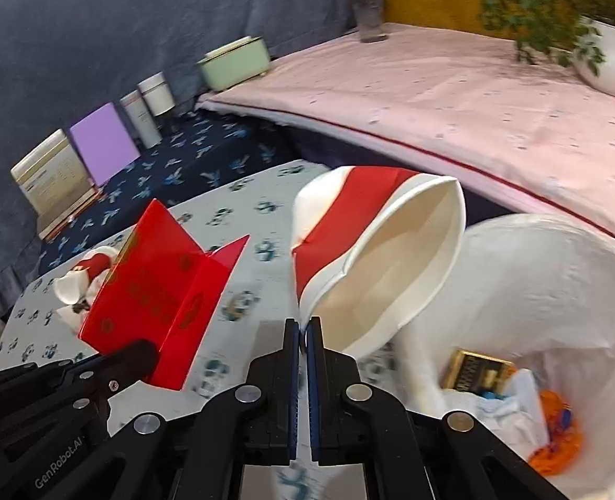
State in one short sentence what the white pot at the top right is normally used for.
It is normally used for holding a growing plant.
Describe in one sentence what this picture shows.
A black gripper holds a crumpled red-and-white paper cup near a white-lined bin containing discarded items, while another black gripper part is beside a red folded card or packet over a patterned tablecloth.
What's the straight distance from the spot at (438, 333) over to the gold box at (480, 369) in cm?
12.4 centimeters.
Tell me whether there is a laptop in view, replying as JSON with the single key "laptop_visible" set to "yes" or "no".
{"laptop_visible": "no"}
Give me the range from the camera to the spot at (119, 427). (Unit: cm)
22.8 centimeters.
Guess how far the gold box at (480, 369) is from the lens. (Unit: cm)
34.2 centimeters.
